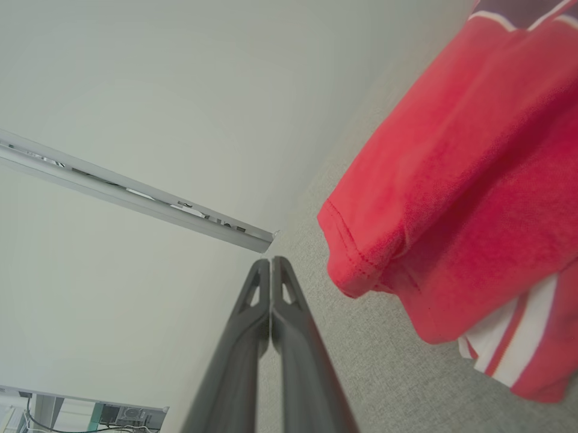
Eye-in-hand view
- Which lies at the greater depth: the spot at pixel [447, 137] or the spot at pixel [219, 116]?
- I think the spot at pixel [219, 116].
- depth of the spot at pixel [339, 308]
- That's 25.5 cm.
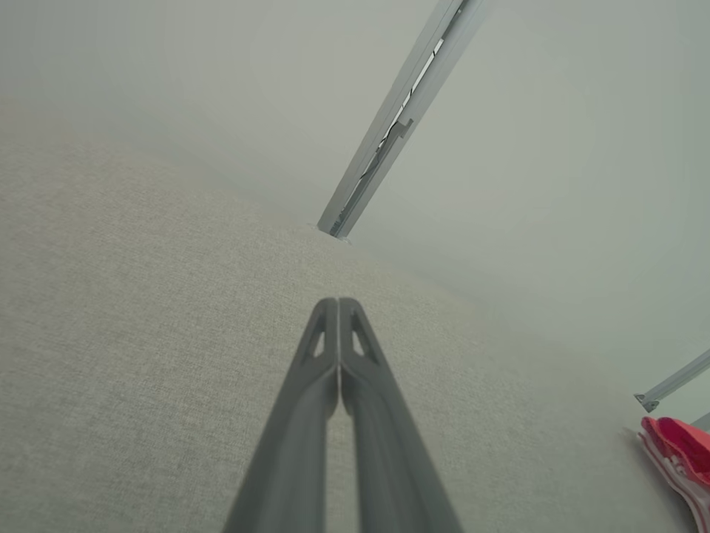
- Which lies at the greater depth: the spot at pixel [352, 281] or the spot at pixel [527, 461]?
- I think the spot at pixel [352, 281].
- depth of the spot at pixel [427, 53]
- That's 60.1 cm.
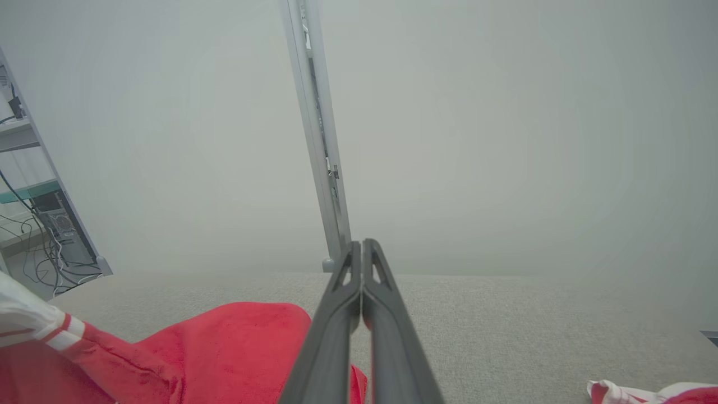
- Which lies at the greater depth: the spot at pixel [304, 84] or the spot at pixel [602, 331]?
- I think the spot at pixel [304, 84].
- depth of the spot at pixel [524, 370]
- That's 26.0 cm.
